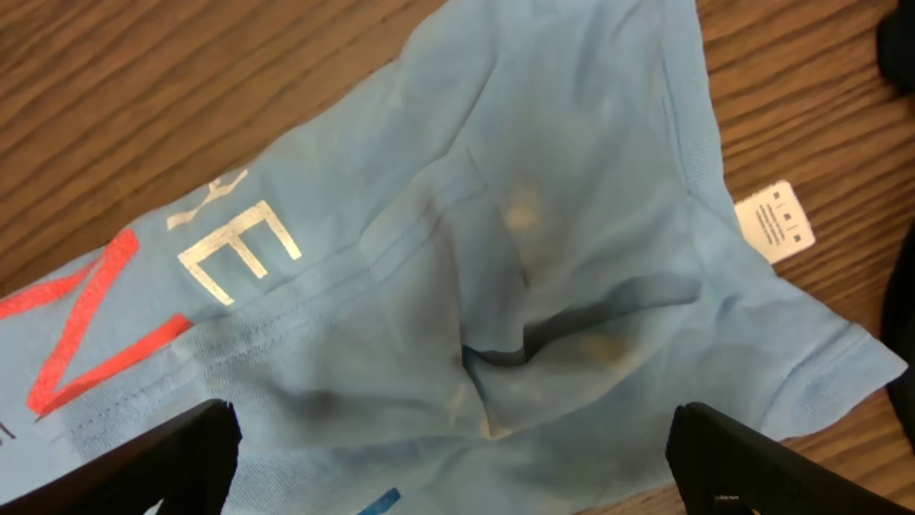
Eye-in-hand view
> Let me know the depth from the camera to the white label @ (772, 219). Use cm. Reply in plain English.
Measured from the camera, the white label @ (772, 219) is 16.9 cm away.
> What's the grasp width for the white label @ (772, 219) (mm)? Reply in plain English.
The white label @ (772, 219) is approximately 23 mm in width.
